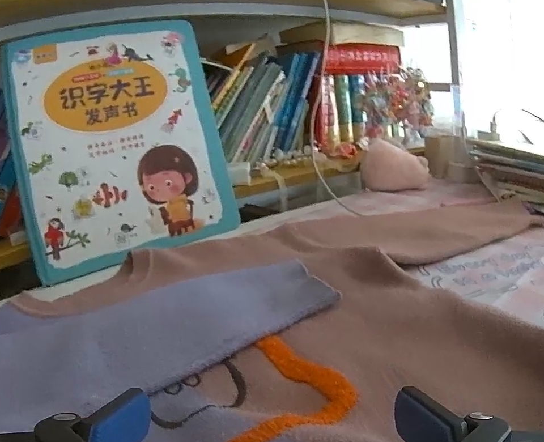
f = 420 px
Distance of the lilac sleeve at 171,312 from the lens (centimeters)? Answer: 28.1cm
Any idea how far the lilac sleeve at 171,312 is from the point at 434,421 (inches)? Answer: 8.5in
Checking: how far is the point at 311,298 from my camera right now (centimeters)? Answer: 29.1cm
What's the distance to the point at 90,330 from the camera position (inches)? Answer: 10.7in
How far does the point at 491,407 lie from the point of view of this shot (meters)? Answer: 0.179m
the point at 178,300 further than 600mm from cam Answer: nope
